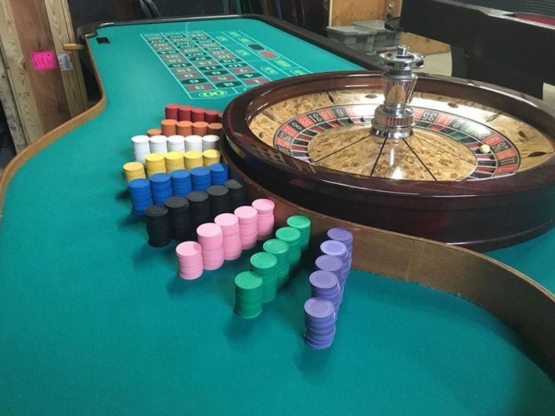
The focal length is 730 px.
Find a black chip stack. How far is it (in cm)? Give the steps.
Location: (179, 218)
Edges: (175, 196), (183, 240)
Span in pixels = √((183 - 175)² + (240 - 196)²) = 45 px
Actual span ≈ 6.9 cm
Distance from the camera = focal length · actual span / span in pixels = 730 · 6.9 / 45 = 111.9 cm
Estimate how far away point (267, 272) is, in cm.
100.0
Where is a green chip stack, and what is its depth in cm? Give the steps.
Location: (266, 273)
Edges: (261, 252), (271, 300)
Span in pixels = √((271 - 261)² + (300 - 252)²) = 49 px
Actual span ≈ 6.7 cm
Distance from the camera = focal length · actual span / span in pixels = 730 · 6.7 / 49 = 99.8 cm
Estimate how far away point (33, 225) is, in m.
1.154
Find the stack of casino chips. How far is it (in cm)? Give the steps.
Location: (319, 323)
Edges: (318, 297), (320, 349)
Span in pixels = √((320 - 318)² + (349 - 297)²) = 52 px
Actual span ≈ 6.6 cm
Distance from the camera = focal length · actual span / span in pixels = 730 · 6.6 / 52 = 92.7 cm
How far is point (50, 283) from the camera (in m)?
1.033
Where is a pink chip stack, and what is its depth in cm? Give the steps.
Location: (211, 245)
Edges: (208, 222), (214, 270)
Span in pixels = √((214 - 208)² + (270 - 222)²) = 48 px
Actual span ≈ 6.9 cm
Distance from the camera = focal length · actual span / span in pixels = 730 · 6.9 / 48 = 104.9 cm
